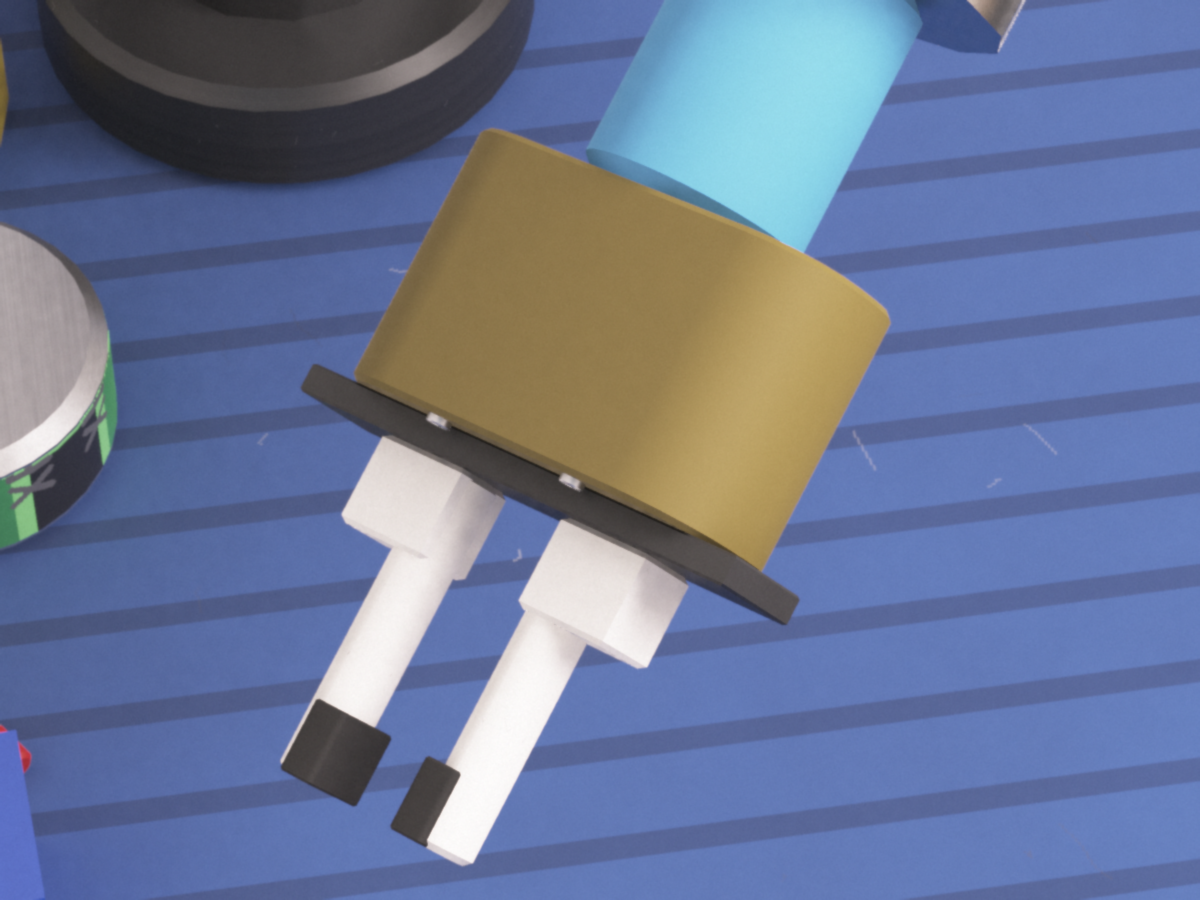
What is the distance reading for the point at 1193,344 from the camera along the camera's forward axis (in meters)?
1.13

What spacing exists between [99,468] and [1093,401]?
24.0cm

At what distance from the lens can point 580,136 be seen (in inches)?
46.04

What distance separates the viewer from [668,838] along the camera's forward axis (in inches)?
40.95

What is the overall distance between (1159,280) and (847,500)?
0.344ft

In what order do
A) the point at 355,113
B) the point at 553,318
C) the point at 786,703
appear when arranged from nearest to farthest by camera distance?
the point at 553,318 < the point at 786,703 < the point at 355,113

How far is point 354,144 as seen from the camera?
114.7 centimetres

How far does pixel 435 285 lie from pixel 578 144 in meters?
0.32

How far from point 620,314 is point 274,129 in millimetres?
325

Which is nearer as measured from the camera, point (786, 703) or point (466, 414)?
point (466, 414)

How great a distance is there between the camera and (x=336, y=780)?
2.791 feet

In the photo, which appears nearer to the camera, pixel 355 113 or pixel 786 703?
pixel 786 703

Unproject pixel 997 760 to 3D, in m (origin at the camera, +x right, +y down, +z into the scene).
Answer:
(0.091, 0.071, 1.054)

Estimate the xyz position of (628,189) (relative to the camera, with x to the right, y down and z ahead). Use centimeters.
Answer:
(0.5, -4.7, 83.8)

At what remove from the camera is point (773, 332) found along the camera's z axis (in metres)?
0.82

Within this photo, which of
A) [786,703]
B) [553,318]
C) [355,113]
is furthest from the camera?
[355,113]

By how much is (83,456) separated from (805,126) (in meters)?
0.30

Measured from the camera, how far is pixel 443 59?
1.14 m

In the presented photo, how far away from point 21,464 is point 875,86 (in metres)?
0.29

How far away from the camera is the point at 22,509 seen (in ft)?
3.53

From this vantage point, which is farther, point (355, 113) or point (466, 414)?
point (355, 113)

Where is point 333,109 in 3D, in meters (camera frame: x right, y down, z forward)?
(-0.066, -0.084, 1.135)

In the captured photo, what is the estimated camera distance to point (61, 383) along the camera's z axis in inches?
42.32
